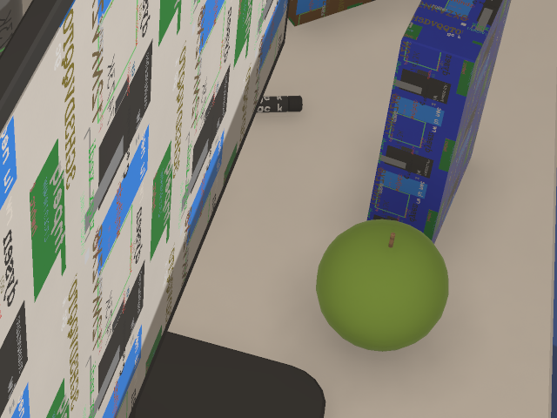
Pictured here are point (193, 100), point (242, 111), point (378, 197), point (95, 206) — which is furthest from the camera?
point (378, 197)

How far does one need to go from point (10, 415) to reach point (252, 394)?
0.364 metres

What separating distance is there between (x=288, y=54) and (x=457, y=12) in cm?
23.0

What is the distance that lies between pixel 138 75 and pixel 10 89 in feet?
0.493

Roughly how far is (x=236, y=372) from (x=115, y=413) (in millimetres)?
185

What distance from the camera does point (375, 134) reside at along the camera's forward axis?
41.18 inches

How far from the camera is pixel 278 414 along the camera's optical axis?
886 mm

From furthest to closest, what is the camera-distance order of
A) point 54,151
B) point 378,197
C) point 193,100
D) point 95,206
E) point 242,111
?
1. point 378,197
2. point 242,111
3. point 193,100
4. point 95,206
5. point 54,151

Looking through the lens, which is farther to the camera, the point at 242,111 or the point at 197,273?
the point at 197,273

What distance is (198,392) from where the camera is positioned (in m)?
0.891

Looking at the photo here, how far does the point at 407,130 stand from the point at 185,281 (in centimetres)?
16.5

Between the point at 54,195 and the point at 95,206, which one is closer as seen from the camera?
the point at 54,195

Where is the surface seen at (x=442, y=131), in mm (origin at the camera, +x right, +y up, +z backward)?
(91, 43, -896)

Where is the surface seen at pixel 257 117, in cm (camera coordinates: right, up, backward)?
(-1.4, 5.9, -104.7)

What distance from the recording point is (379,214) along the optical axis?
963 millimetres

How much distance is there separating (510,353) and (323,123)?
206 mm

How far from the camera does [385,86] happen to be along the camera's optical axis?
1.076 meters

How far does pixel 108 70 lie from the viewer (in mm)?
547

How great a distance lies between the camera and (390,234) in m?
0.900

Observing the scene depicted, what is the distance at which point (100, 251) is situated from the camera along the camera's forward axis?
0.608 metres

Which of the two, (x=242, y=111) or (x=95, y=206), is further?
(x=242, y=111)

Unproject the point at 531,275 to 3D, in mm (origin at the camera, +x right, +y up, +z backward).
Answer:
(153, -40, -979)

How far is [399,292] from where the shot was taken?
34.79 inches
